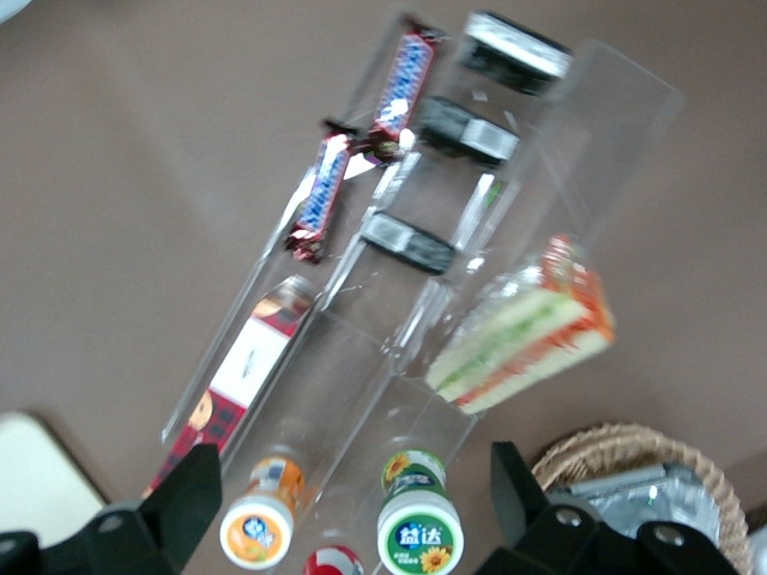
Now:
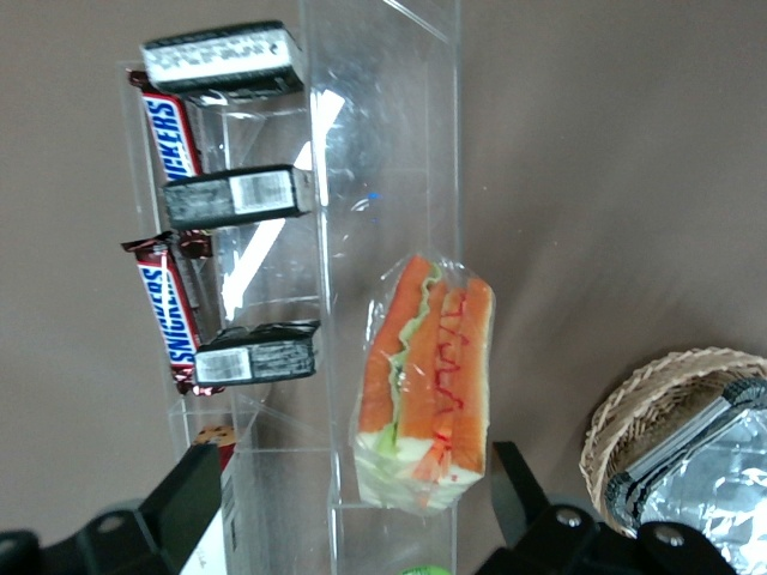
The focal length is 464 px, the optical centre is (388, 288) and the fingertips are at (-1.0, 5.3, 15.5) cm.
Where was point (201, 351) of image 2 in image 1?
[377, 215]
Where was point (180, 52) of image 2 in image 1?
[506, 28]
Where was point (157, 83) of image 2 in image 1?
[467, 35]
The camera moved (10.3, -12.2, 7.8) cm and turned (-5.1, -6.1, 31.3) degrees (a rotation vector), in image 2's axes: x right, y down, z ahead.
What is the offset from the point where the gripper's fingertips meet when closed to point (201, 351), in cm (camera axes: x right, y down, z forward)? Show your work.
Match in image 1: (377, 215)
Lens distortion: small
With the camera's turn undone = (377, 215) rotated by (5.1, 6.1, -31.3) degrees = (376, 178)
Shift in x = 376 - 201 = 175 px
Pixels from centre = 376 - 388 = -12 px
Depth = (focal length * move right - pixels from centre * move ahead) / shift = (464 * 10.3 - (-12) * 7.8) / 175 = (4779.2 - (-93.6)) / 175 = 4872.8 / 175 = 27.8 cm
Right of the camera = (x - centre x) * depth / focal length = (201 - 388) * 27.8 / 464 = -11.2 cm
Down from the camera = (y - centre y) * depth / focal length = (351 - 288) * 27.8 / 464 = 3.8 cm
Offset = (right, down, depth) - fingertips = (-11.2, 3.8, 27.8) - (-1.0, 5.3, 15.5) = (-10.2, -1.5, 12.3) cm
Is that point where the fingertips would close? no
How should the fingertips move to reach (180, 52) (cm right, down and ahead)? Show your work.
Match in image 1: (506, 28)
Lens distortion: small
With the camera's turn undone = (506, 28) rotated by (5.1, 6.1, -31.3) degrees = (388, -72)
Shift in x = 388 - 180 = 208 px
Pixels from centre = 388 - 388 = 0 px
Depth = (focal length * move right - pixels from centre * move ahead) / shift = (464 * 10.3 - 0 * 7.8) / 208 = (4779.2 - 0) / 208 = 4779.2 / 208 = 23.0 cm
Right of the camera: about -10.5 cm
Down from the camera: about -11.9 cm
Offset = (right, down, depth) - fingertips = (-10.5, -11.9, 23.0) - (-1.0, 5.3, 15.5) = (-9.5, -17.2, 7.5) cm
Is that point where the fingertips would close? no
